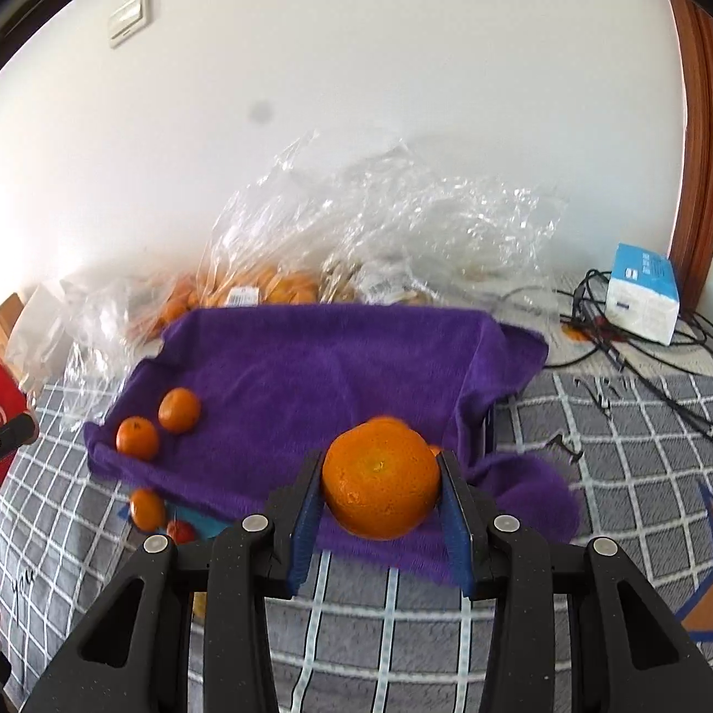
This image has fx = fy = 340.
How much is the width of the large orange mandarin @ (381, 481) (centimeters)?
3.6cm.
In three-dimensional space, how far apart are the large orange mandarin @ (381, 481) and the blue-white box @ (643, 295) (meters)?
0.344m.
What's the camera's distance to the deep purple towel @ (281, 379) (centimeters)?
29.9cm.
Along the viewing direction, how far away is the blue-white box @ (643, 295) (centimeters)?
26.8cm.
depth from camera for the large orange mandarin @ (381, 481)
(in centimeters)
9.5cm.
